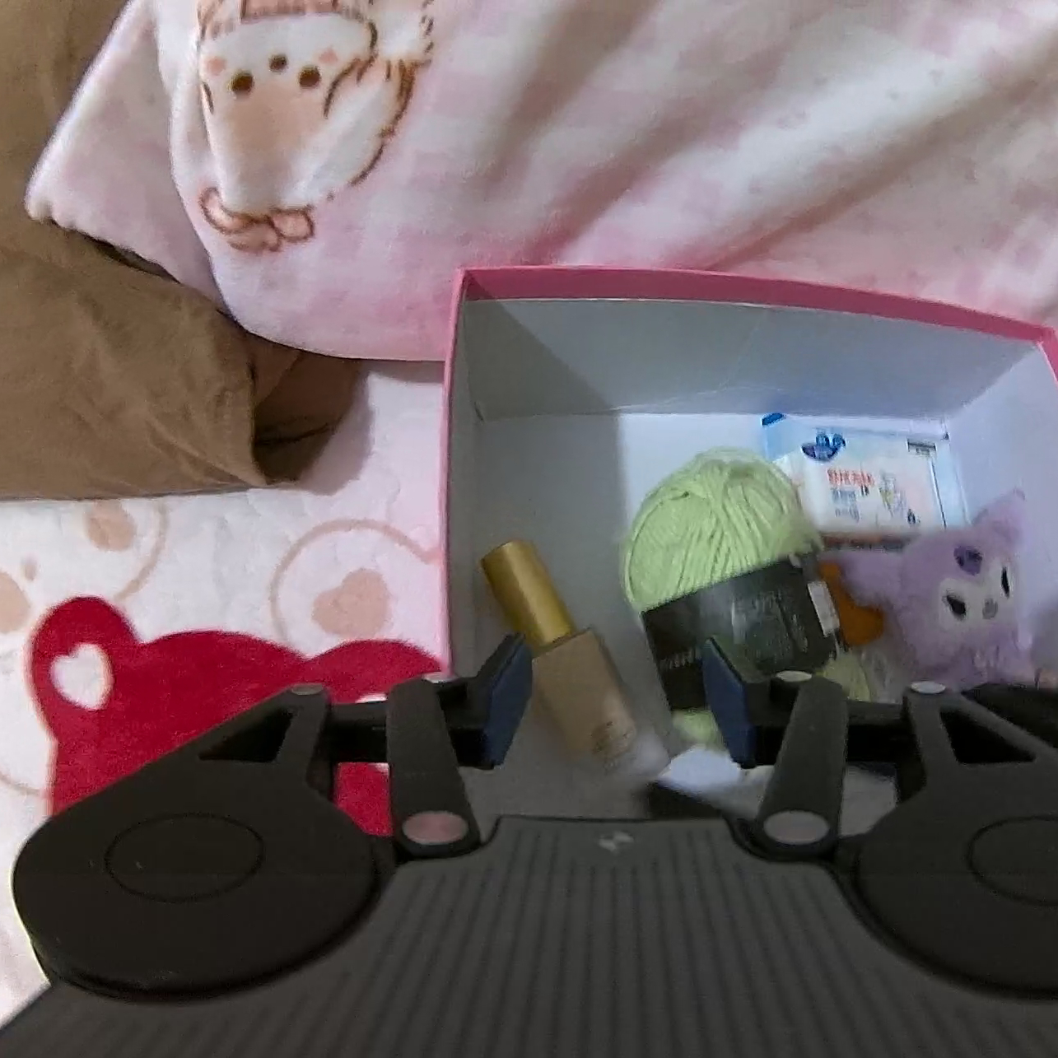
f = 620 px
To centre the green yarn ball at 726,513, which direction would be productive to pan, left or right?
right

Which of the image's two halves, left or right, should you print if you want the part of the brown pillow at 95,375 in the print?
left

